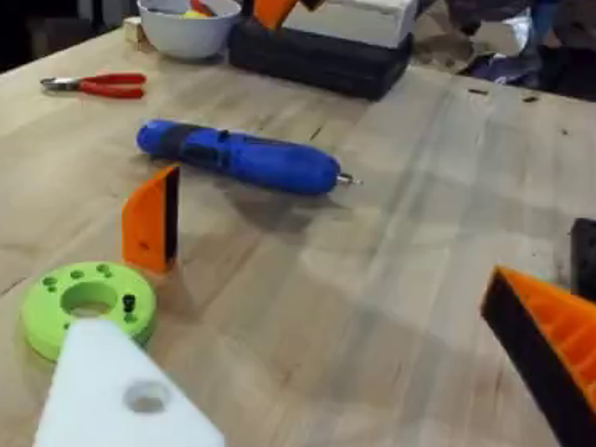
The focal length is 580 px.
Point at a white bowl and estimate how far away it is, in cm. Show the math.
Position in the image: (183, 18)
Edges: (141, 25), (233, 25)
Apparent size = 233 - 141 = 92 px
Actual size: about 12.9 cm
Depth = focal length * actual size / apparent size = 580 * 12.9 / 92 = 81.3 cm
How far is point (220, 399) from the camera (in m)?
0.359
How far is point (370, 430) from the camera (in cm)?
34.8
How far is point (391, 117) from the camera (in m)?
0.743
